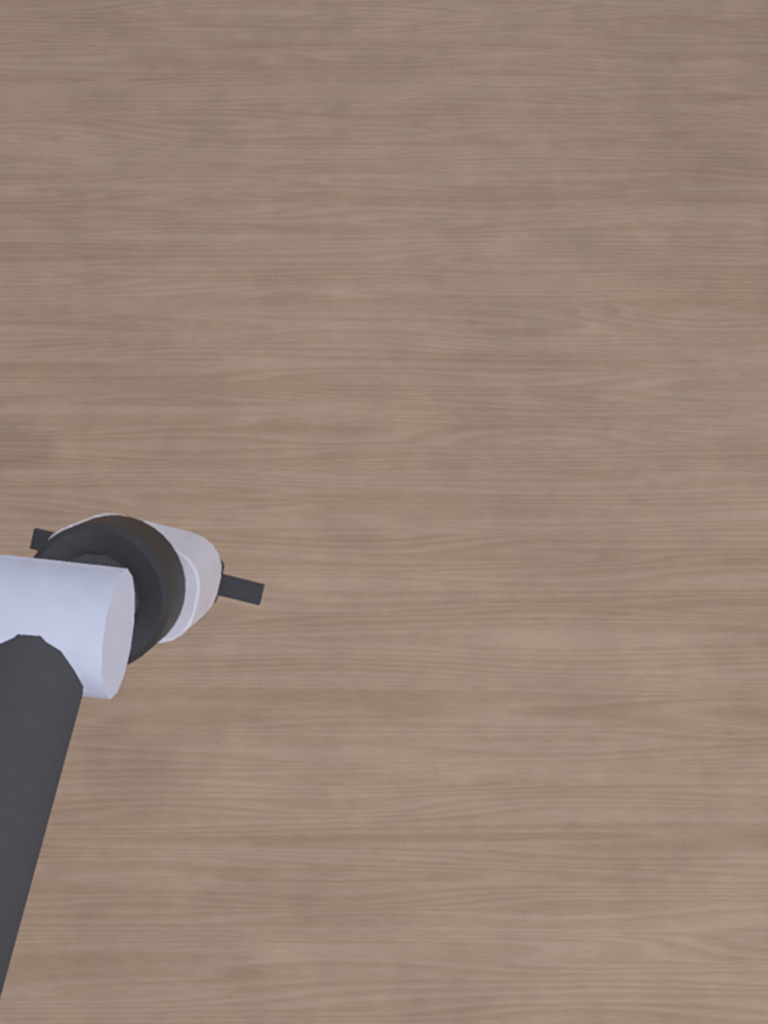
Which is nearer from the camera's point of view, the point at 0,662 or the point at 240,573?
the point at 0,662

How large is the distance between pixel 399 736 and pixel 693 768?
186 millimetres

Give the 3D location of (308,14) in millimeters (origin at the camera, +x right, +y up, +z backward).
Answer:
(-66, 436, -1292)

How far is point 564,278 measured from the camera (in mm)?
1137

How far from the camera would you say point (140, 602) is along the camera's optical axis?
2.190 ft

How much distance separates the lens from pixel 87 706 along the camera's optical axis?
3.094 feet

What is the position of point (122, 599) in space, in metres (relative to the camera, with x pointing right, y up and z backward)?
(-0.106, -0.035, -0.598)

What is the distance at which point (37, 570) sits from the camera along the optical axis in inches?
23.10

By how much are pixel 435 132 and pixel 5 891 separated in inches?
33.40

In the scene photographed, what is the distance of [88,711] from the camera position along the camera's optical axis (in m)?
0.941

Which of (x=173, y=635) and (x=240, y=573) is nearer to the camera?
(x=173, y=635)

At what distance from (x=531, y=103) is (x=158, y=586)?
0.720 m

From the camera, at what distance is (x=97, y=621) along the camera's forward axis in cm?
57.3

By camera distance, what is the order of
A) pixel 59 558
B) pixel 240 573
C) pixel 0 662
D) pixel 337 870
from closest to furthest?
pixel 0 662
pixel 59 558
pixel 337 870
pixel 240 573

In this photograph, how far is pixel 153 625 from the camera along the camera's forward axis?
2.192 ft

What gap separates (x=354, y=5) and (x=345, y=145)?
172 millimetres

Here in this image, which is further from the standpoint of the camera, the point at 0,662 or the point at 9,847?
the point at 0,662

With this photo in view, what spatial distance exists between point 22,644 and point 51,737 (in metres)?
0.039

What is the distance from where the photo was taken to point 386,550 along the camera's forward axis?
3.304ft

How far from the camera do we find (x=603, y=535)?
1.016 metres

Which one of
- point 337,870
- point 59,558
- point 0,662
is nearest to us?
point 0,662

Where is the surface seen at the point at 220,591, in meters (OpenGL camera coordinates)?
(-0.085, -0.041, -0.768)

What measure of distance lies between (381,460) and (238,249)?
0.741ft
